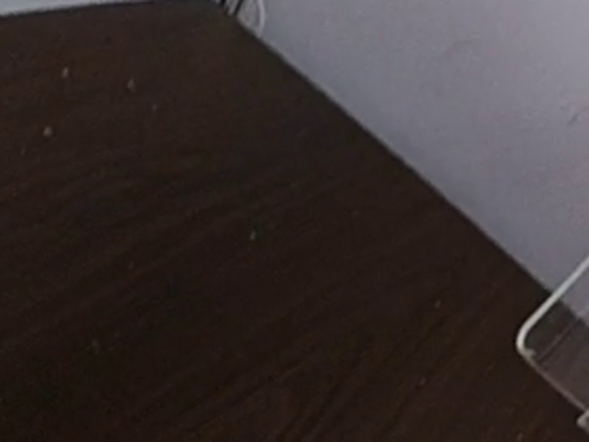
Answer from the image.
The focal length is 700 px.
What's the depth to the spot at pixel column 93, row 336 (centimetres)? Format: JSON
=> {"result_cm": 39.1}
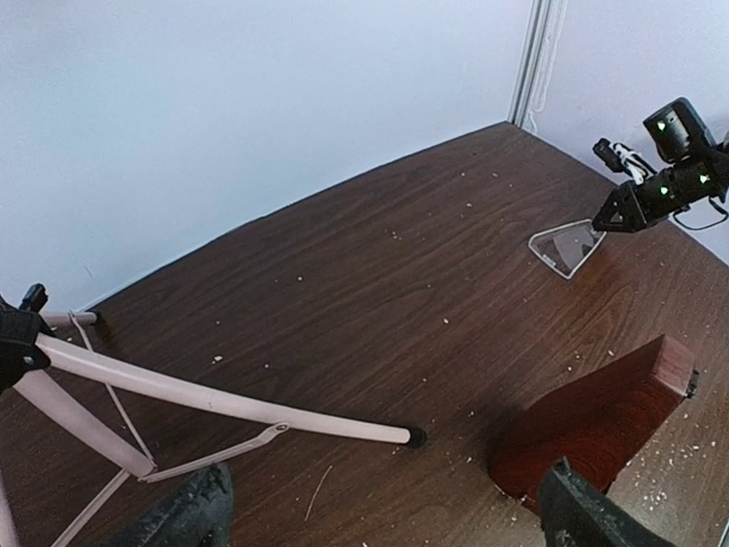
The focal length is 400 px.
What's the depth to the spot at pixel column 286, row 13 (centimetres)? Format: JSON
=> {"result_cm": 40.7}
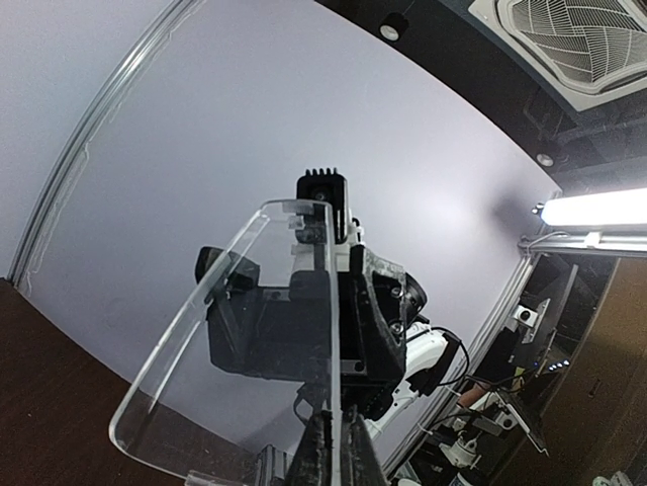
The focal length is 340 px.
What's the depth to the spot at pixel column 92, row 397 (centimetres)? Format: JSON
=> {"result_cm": 46.1}
